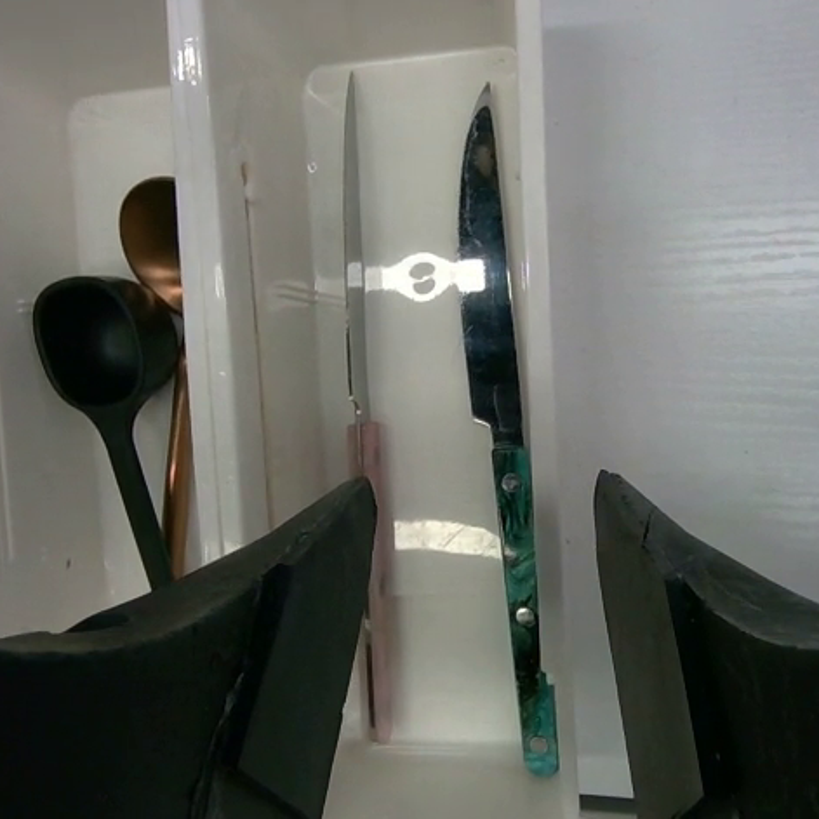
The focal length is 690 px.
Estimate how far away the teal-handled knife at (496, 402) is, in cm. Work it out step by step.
Real span: about 22.0 cm
Edge pixels: (468, 131), (535, 773)
Span in pixels = sqrt((535 - 468)^2 + (773 - 131)^2) = 645 px
Depth = focal length * real span / span in pixels = 690 * 22.0 / 645 = 23.5 cm
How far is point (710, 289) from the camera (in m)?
0.227
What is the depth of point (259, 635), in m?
0.081
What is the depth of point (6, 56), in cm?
22.4
